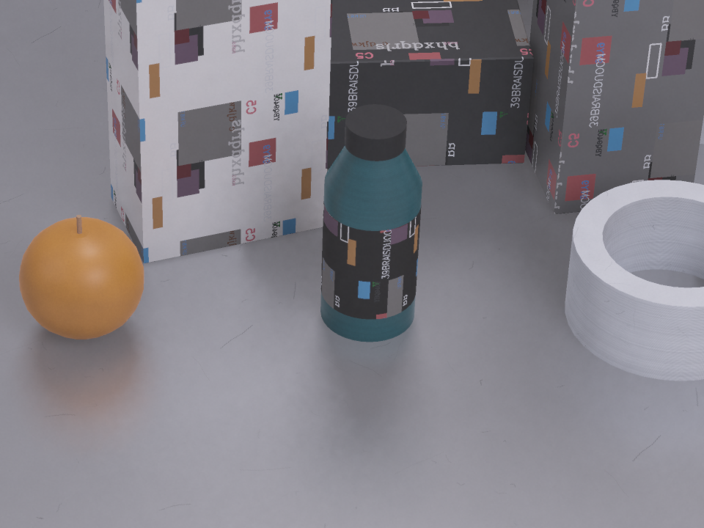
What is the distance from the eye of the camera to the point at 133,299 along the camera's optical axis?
46.81 inches

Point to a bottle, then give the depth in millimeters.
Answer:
[371, 229], 1169 millimeters

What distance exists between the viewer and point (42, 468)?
3.713ft

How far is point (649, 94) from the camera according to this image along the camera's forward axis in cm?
126.6

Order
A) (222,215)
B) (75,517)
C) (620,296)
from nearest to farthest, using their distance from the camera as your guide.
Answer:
(75,517) < (620,296) < (222,215)

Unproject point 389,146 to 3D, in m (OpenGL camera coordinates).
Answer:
(0.018, 0.057, -1.152)

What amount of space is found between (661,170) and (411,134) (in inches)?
5.47

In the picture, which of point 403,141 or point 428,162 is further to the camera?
point 428,162

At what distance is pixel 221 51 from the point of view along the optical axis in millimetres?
1194

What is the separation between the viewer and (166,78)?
1191 millimetres

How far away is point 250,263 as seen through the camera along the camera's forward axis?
126.1 cm

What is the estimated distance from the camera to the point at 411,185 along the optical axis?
1169mm

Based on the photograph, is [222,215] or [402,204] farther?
[222,215]

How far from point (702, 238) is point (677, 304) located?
0.297 ft

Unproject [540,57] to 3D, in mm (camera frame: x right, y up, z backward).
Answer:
(103, 113, -1299)

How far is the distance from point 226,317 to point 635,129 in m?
0.245

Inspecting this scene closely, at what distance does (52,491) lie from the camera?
1119 mm

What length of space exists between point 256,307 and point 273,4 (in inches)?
6.24
